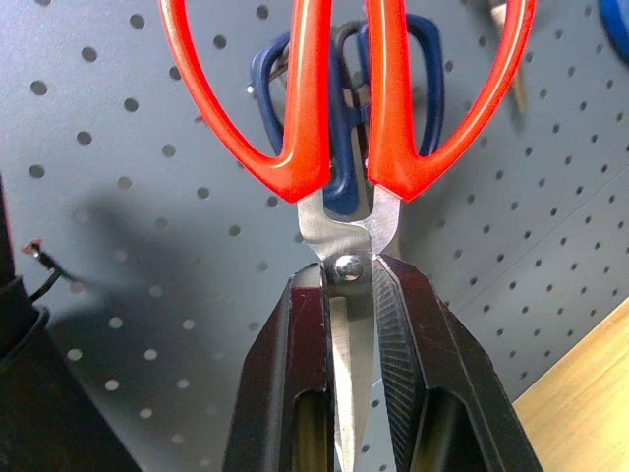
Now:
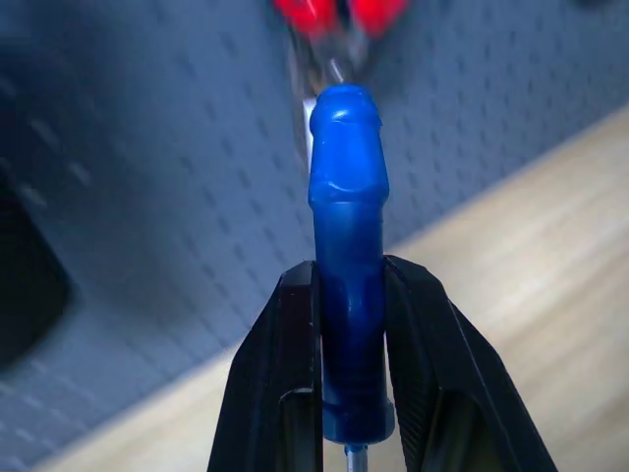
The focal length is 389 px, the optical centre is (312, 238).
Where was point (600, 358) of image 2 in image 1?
out of view
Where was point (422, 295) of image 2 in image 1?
on the gripper
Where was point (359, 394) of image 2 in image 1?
moved
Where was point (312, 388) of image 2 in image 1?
on the gripper
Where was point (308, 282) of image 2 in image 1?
on the gripper
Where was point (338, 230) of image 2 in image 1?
moved
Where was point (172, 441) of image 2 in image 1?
out of view
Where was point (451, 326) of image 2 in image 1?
on the gripper
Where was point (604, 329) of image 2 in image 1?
out of view
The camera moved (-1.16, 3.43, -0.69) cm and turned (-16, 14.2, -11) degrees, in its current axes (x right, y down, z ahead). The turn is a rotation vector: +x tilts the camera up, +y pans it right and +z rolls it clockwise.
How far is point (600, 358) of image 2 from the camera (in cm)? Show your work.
Match in image 1: out of view, so can't triangulate
Depth ≈ 23.4 cm
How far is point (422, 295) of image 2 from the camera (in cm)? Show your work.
Match in image 1: it moves with the camera, so can't triangulate
Depth ≈ 7.8 cm
